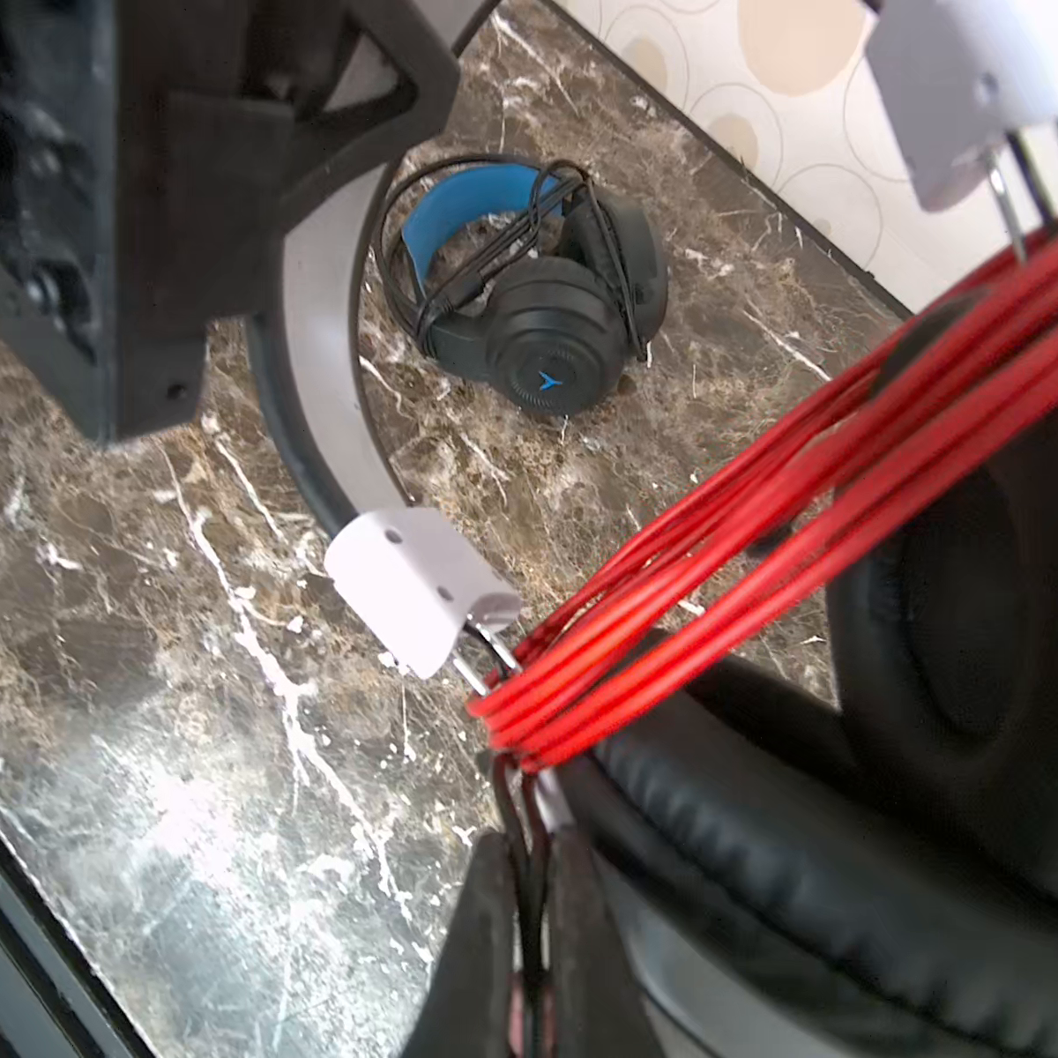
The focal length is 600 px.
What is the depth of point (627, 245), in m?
0.379
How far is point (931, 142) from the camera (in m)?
0.106
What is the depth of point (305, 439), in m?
0.144
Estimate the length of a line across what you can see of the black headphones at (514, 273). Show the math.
Actual size: about 17.9 cm
Edges: (449, 371), (584, 171)
Apparent size = sqrt((584 - 449)^2 + (371 - 171)^2) = 241 px
